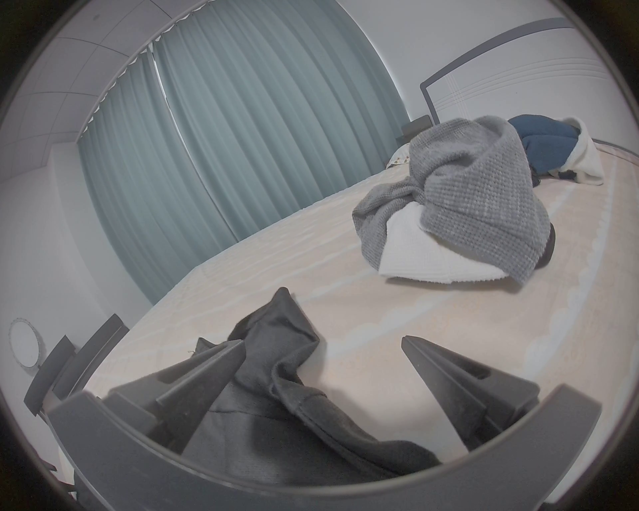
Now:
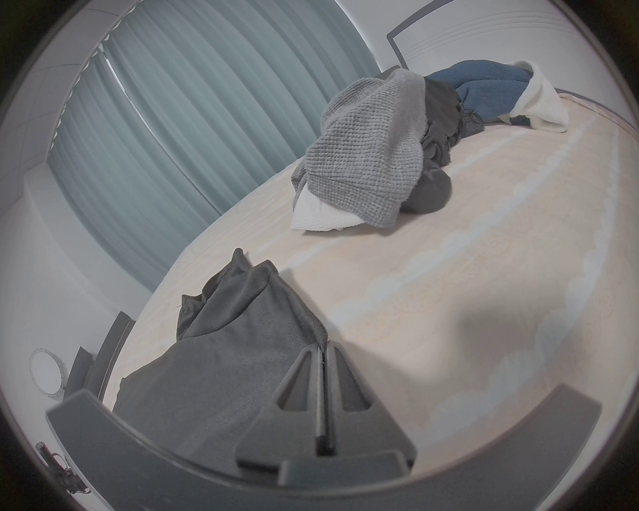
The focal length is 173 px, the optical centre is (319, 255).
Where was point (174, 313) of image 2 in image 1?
[177, 347]
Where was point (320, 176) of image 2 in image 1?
[465, 214]
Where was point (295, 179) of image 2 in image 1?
[357, 213]
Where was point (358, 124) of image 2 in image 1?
[505, 164]
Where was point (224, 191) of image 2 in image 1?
[245, 217]
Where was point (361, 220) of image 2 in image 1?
[506, 274]
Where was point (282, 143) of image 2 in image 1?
[310, 180]
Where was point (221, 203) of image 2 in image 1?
[240, 229]
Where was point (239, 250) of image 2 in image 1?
[284, 289]
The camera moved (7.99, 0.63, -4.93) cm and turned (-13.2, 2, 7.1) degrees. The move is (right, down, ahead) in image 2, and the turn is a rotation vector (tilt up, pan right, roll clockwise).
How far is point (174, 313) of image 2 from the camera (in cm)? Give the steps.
In image 1: (177, 347)
Lens distortion: too large to triangulate
Depth ≈ 28.1 cm
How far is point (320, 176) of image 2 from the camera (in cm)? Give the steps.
In image 1: (465, 214)
Lens distortion: too large to triangulate
Depth ≈ 12.8 cm
